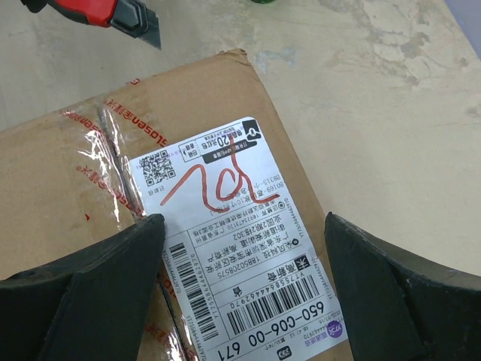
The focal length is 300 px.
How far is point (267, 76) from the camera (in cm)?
38.0
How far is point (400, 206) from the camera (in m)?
0.35
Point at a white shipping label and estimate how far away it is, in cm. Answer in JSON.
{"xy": [256, 297], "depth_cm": 15.4}
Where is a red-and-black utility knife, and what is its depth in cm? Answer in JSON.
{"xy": [129, 15], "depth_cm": 17.3}
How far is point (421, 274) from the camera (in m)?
0.08
